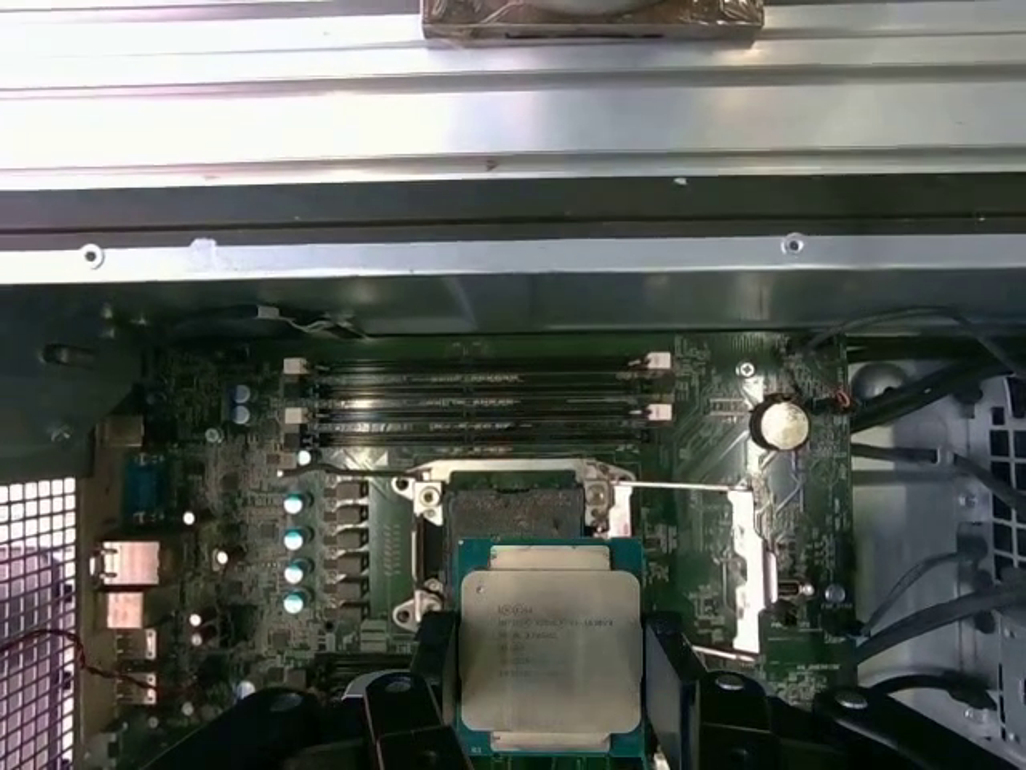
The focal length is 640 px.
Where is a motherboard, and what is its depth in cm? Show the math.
Pixel: (311, 482)
Endpoints: (118, 558), (850, 491)
Apparent size = √((850 − 118)² + (558 − 491)²) = 735 px
Real size ≈ 29.7 cm
Distance = focal length × real size ÷ apparent size = 640 × 29.7 ÷ 735 = 25.9 cm
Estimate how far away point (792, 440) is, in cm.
26.2
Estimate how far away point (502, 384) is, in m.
0.270
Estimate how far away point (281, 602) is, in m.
0.270
